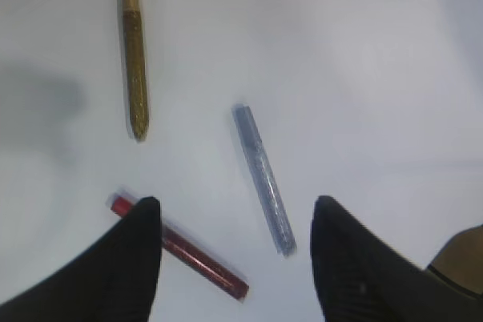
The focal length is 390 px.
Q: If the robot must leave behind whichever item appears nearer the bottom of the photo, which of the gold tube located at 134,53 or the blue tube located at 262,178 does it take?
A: the gold tube
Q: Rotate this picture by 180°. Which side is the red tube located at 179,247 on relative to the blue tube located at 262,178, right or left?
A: right
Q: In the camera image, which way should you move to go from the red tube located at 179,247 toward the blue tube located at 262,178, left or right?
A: right
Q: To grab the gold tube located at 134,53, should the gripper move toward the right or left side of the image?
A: left
